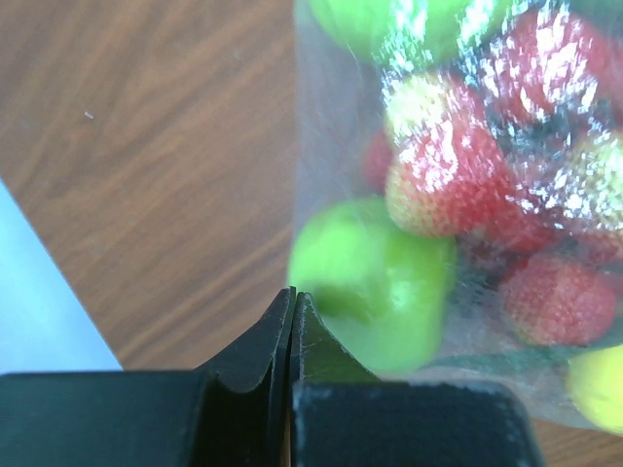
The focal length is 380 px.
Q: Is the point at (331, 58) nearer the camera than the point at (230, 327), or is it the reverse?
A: point at (331, 58)
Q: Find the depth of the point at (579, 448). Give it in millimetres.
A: 200
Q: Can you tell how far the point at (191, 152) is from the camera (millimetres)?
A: 239
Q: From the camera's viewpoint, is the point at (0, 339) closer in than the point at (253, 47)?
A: No.
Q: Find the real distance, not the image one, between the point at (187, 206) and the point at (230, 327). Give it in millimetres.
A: 84
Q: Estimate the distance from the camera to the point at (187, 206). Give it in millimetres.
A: 246
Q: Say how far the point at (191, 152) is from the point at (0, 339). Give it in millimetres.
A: 198
